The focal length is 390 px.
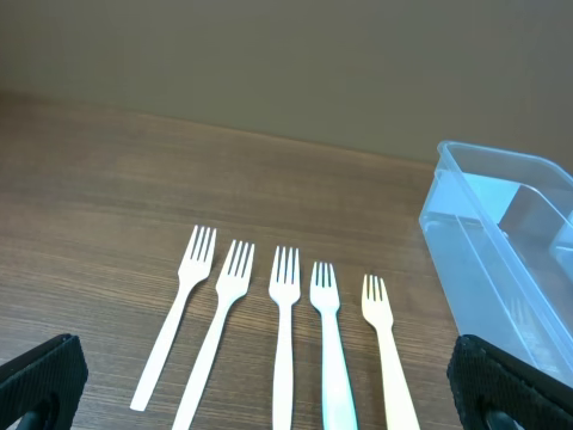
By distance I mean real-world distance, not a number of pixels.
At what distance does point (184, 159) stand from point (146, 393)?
331 millimetres

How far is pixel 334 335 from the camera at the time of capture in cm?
31.2

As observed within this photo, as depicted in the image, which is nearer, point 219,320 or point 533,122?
point 219,320

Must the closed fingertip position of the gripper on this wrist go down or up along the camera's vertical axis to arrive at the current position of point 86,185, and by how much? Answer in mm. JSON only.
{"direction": "up", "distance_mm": 67}

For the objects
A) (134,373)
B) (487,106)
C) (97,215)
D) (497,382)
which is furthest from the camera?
(487,106)

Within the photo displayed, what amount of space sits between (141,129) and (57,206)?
212mm

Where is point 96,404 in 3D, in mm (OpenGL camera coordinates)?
(-119, -118, -234)

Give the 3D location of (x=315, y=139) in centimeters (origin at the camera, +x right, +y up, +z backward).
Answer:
(4.6, 12.1, -62.2)

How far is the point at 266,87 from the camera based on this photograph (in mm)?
583

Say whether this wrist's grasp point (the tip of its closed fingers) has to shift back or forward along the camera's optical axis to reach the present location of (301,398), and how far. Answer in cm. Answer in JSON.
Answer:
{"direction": "forward", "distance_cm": 16.8}

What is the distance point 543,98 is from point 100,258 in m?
0.61

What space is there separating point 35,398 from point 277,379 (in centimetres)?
21.7

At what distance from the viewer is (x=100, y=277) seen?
32.0 centimetres

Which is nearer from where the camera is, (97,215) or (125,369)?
(125,369)

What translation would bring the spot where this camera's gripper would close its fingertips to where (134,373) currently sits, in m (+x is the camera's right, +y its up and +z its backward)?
(-0.098, -0.073, -0.162)

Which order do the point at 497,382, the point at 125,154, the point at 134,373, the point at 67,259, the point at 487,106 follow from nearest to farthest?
1. the point at 497,382
2. the point at 134,373
3. the point at 67,259
4. the point at 125,154
5. the point at 487,106

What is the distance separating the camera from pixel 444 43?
1.742 ft

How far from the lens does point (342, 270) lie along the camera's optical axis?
1.248 feet

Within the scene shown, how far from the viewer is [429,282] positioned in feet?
1.28

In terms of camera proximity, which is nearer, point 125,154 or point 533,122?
point 125,154

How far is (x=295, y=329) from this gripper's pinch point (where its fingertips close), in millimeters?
225

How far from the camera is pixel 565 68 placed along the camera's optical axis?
1.760 ft

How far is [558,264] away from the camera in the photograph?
1.476 ft

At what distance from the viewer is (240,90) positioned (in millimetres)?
587

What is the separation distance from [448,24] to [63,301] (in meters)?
0.55

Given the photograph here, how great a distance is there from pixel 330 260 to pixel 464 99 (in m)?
0.35

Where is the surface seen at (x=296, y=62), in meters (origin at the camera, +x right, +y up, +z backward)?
(0.014, 0.219, -0.558)
